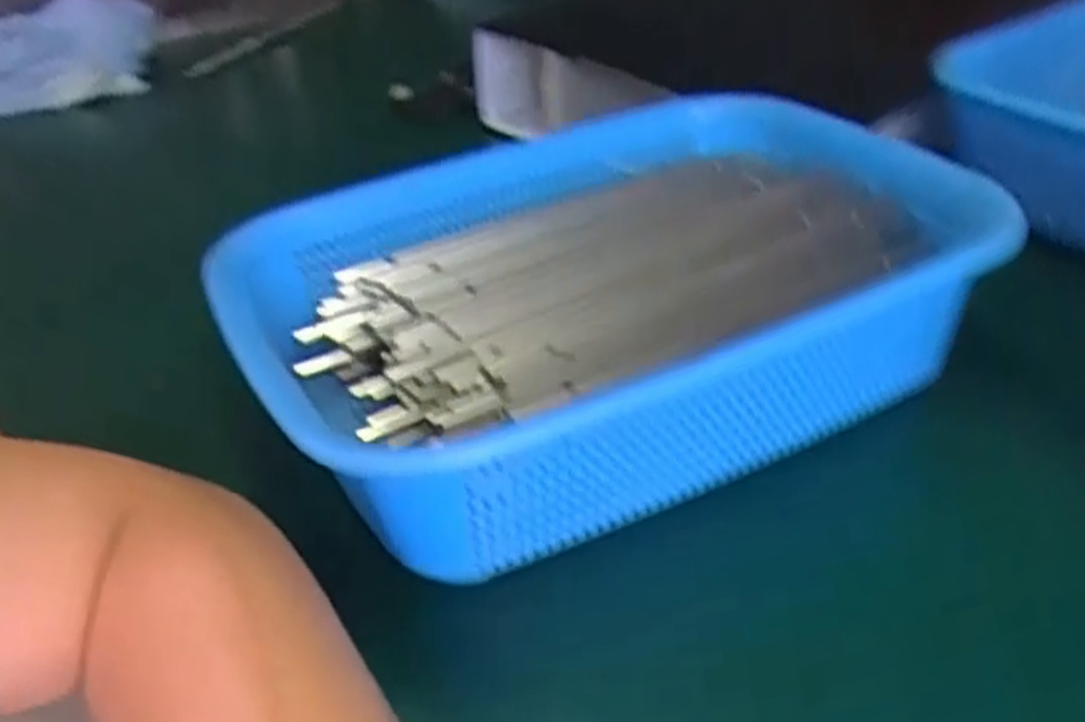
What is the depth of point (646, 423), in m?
0.358
